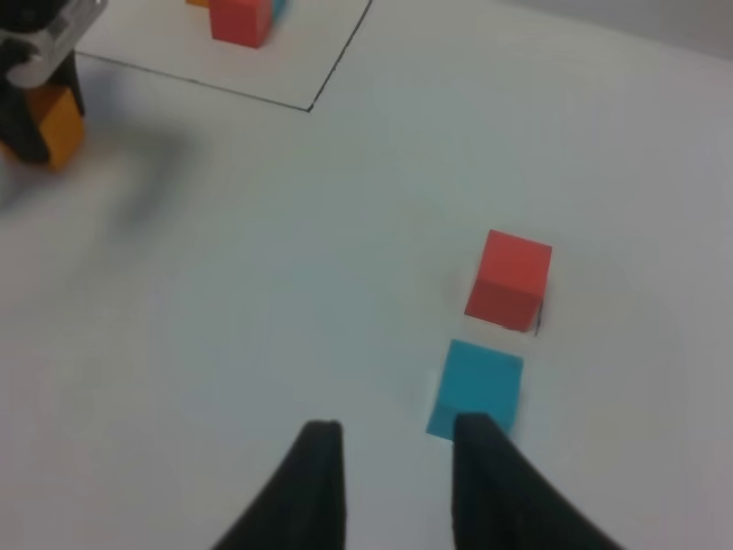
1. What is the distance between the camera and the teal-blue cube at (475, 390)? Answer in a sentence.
The photo places the teal-blue cube at (475, 390) at a depth of 0.36 meters.
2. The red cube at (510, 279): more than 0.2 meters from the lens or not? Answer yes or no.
Yes
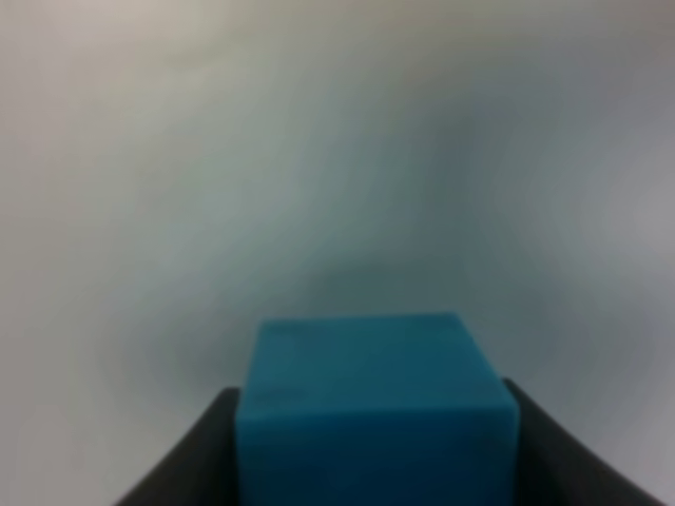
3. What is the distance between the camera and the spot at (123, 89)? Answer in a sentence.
The photo places the spot at (123, 89) at a depth of 0.16 meters.
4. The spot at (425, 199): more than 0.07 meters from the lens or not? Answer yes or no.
Yes
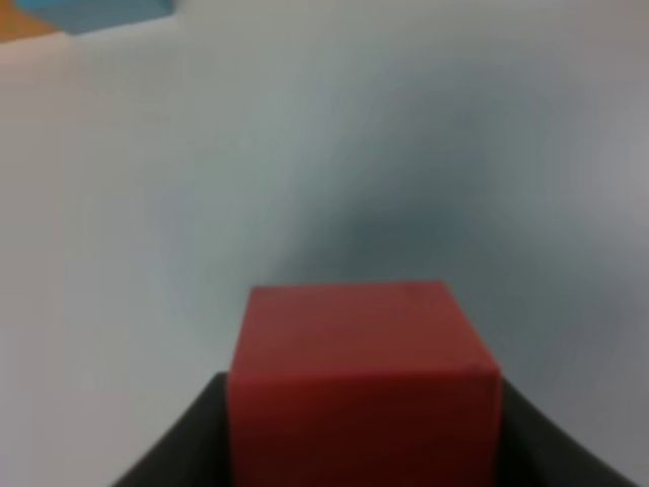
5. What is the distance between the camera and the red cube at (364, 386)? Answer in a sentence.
The photo places the red cube at (364, 386) at a depth of 0.10 meters.
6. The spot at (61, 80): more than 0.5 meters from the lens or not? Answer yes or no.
No
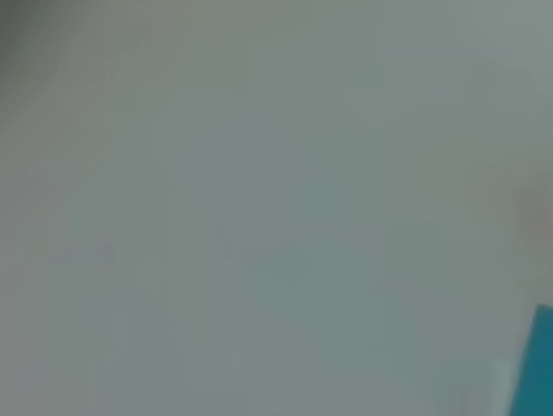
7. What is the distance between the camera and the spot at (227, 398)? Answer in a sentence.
The photo places the spot at (227, 398) at a depth of 0.39 meters.
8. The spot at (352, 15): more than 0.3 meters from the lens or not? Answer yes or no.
Yes
